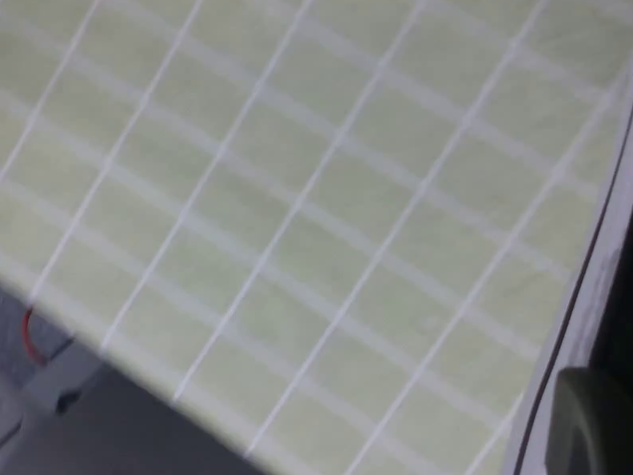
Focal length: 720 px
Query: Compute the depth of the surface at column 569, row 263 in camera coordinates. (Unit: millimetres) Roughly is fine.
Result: 342 millimetres
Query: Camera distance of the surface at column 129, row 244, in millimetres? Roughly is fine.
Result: 388 millimetres
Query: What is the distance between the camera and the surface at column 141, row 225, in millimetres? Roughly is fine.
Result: 386 millimetres
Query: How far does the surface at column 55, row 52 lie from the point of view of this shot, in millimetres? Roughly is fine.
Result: 389 millimetres
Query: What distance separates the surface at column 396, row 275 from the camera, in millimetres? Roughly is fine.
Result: 359 millimetres
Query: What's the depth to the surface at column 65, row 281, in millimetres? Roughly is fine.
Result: 397 millimetres
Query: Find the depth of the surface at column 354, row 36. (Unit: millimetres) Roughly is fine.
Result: 356 millimetres
